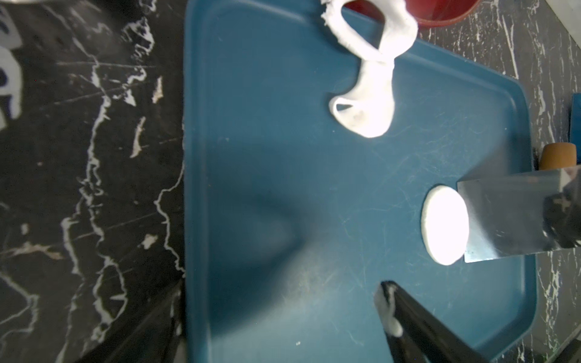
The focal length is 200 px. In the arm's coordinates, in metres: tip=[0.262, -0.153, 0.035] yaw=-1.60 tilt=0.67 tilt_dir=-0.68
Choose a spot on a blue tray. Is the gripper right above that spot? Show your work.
Blue tray: at (305, 197)
Going straight down, the gripper lands at: (266, 272)
Error right in the image ~ 0.025 m
Error up in the image ~ 0.040 m
Image right, in the arm's axes = (cos(yaw), sin(yaw)) = (cos(-1.60), sin(-1.60)) = (-0.029, -1.000)
Image up, in the arm's axes = (-sin(yaw), cos(yaw)) = (1.000, -0.029)
Move = error right * image right + error up * image up = 0.025 * (-0.029, -1.000) + 0.040 * (1.000, -0.029) = (0.039, -0.026) m
Goal = tip + move = (0.262, -0.153) + (0.039, -0.026) = (0.301, -0.179) m
Distance to move = sqrt(0.039**2 + (-0.026)**2) = 0.047 m
Lined up (within 0.02 m)? 0.047 >= 0.02, so no
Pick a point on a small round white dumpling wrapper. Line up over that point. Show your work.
Small round white dumpling wrapper: at (444, 212)
Going straight down, the gripper lands at: (266, 272)
Error right in the image ~ 0.166 m
Error up in the image ~ 0.024 m
Image right, in the arm's axes = (cos(yaw), sin(yaw)) = (cos(-1.60), sin(-1.60)) = (-0.029, -1.000)
Image up, in the arm's axes = (-sin(yaw), cos(yaw)) = (1.000, -0.029)
Move = error right * image right + error up * image up = 0.166 * (-0.029, -1.000) + 0.024 * (1.000, -0.029) = (0.019, -0.167) m
Goal = tip + move = (0.262, -0.153) + (0.019, -0.167) = (0.281, -0.320) m
Distance to move = sqrt(0.019**2 + (-0.167)**2) = 0.168 m
Already lined up (within 0.02 m)? 0.168 >= 0.02, so no
